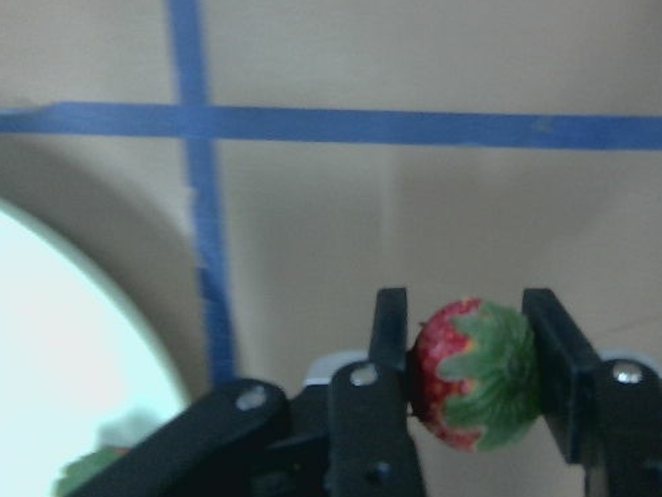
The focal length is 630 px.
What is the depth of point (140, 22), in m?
0.175
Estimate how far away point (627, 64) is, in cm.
17.2
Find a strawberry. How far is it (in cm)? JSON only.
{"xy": [476, 373], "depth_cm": 12.7}
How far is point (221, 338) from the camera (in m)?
0.202
